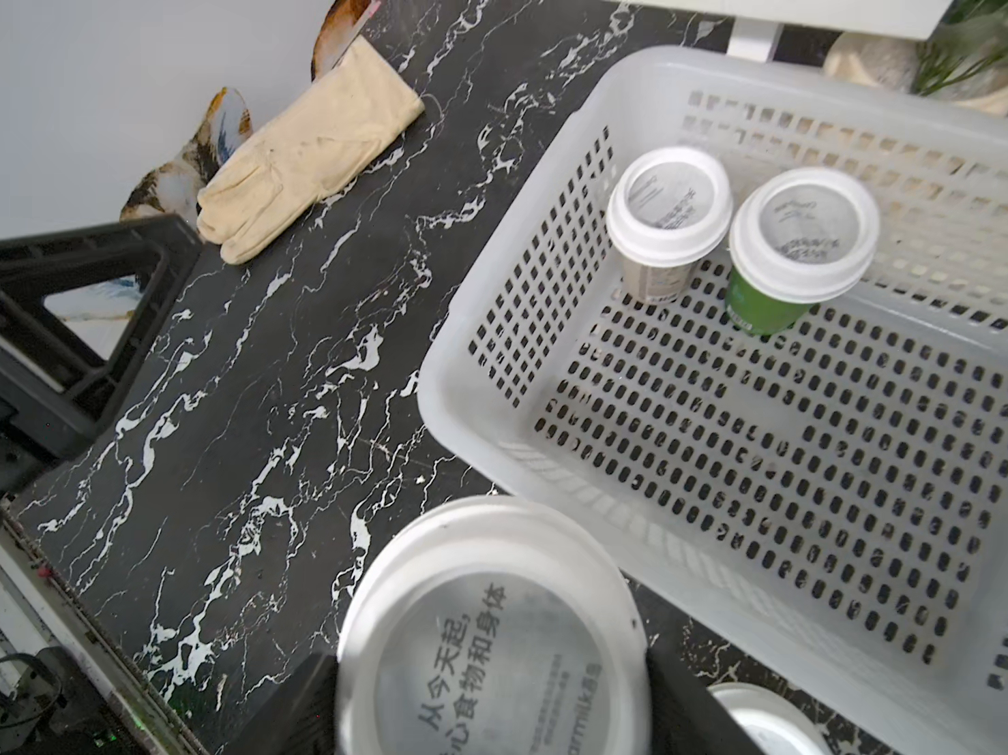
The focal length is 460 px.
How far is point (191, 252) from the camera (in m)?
0.20
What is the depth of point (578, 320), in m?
0.34
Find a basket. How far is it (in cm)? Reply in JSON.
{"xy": [882, 486], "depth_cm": 27.5}
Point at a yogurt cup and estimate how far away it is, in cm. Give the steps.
Location: (673, 199)
Opposite edges: (617, 184), (708, 253)
Size in pixels = √((708 - 617)² + (253 - 184)²) = 114 px
Actual size ≈ 6.7 cm
Depth = focal length × actual size / size in pixels = 460 × 6.7 / 114 = 27.0 cm
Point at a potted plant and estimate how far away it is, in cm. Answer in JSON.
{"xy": [978, 66], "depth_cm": 24.6}
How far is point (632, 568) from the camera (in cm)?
20.2
